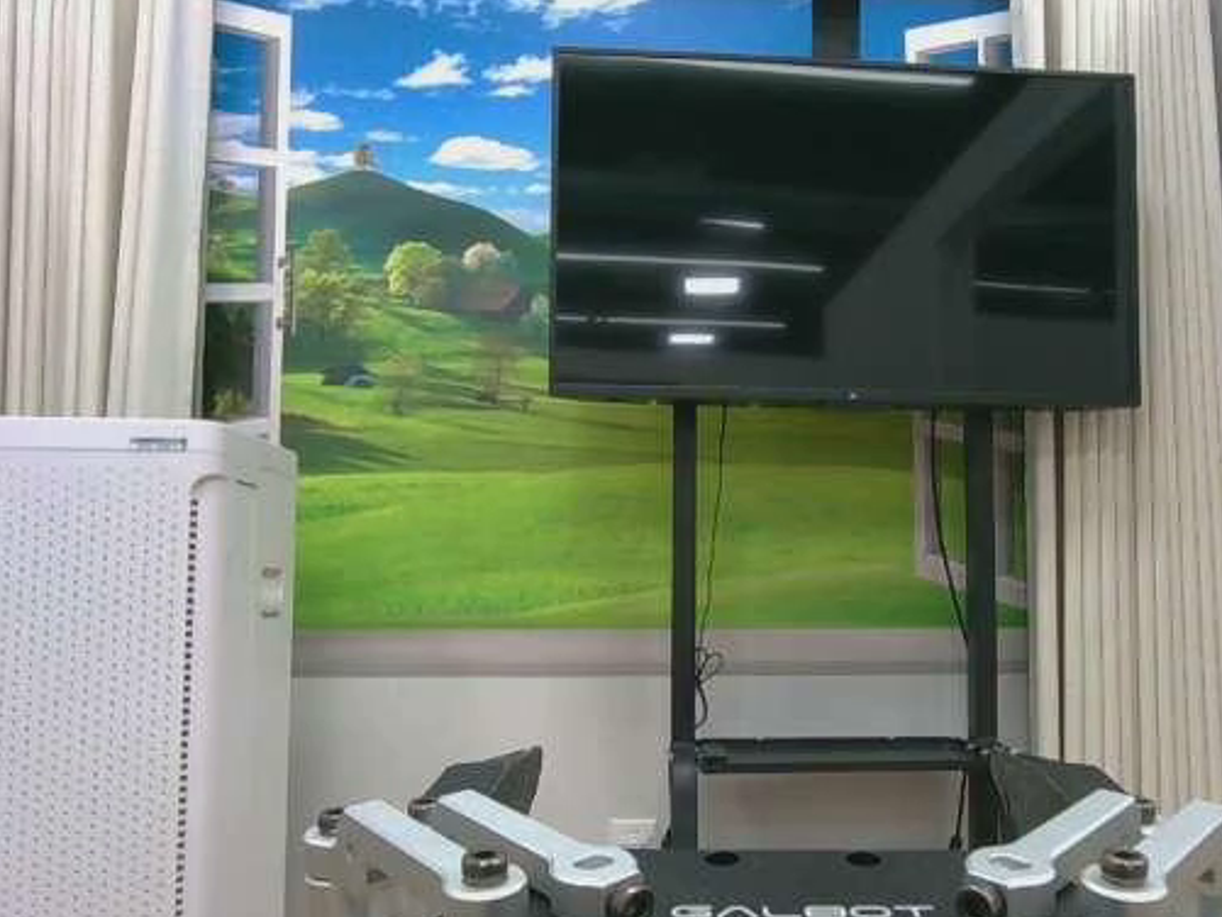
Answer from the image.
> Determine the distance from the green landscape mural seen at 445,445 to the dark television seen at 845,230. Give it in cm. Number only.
79.6
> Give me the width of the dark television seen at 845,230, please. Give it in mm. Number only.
555
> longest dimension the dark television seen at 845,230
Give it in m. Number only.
0.942
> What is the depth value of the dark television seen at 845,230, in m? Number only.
1.523
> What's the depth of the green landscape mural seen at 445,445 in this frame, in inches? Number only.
68.2
